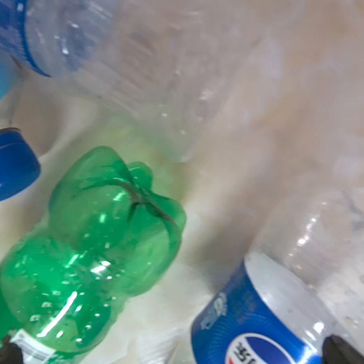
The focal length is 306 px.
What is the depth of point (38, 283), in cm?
12.4
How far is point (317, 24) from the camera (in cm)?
14.2
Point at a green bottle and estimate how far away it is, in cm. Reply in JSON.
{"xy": [79, 253], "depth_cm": 12.0}
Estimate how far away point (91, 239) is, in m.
0.120
